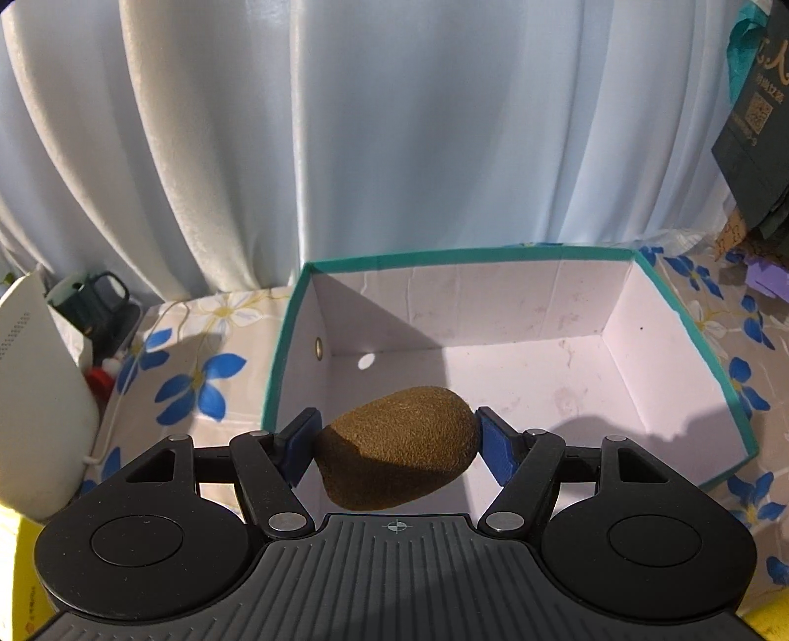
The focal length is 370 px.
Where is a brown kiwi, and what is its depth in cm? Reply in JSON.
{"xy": [400, 446], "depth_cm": 11.5}
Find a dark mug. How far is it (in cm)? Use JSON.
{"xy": [94, 306], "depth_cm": 35.3}
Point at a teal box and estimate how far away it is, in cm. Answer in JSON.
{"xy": [543, 254], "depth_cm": 27.2}
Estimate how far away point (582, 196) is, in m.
0.416
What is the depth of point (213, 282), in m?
0.411
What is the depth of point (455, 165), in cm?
36.8
